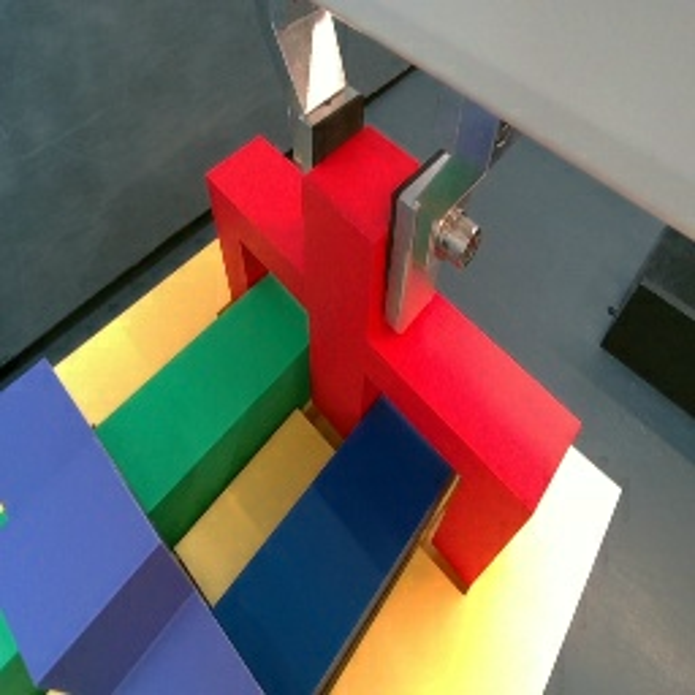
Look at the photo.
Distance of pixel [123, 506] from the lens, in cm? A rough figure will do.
The depth is 10 cm.
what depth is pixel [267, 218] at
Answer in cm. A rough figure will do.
About 17 cm from the camera.
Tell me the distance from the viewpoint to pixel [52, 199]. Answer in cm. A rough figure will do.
Maybe 28 cm.
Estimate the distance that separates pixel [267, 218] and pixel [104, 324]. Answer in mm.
Somewhere around 184 mm.
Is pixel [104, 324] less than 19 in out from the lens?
yes
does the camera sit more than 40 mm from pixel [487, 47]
yes
